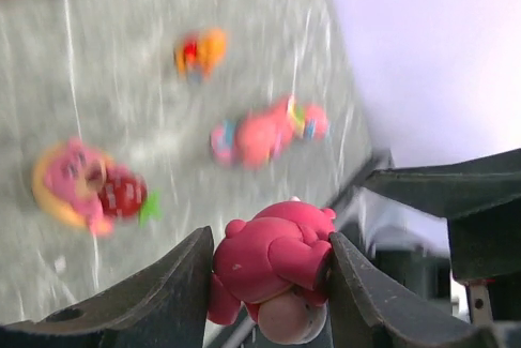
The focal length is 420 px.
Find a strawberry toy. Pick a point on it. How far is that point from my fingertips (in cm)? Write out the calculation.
Where the fingertips would meet: at (271, 240), depth ≈ 14.9 cm
Strawberry toy: at (124, 198), depth ≈ 25.8 cm
Forward = object depth - fingertip depth = 25.8 - 14.9 = 10.9 cm
Right of the fingertips ≈ -9.5 cm
Down from the fingertips ≈ -1.2 cm
Straight-line distance = √(forward² + right² + down²) = √(10.9² + (-9.5)² + (-1.2)²) = 14.5 cm
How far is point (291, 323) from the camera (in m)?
0.135
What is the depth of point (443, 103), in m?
0.658
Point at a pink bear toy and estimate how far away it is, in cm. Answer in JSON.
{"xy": [272, 257], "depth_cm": 13.2}
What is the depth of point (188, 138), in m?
0.370
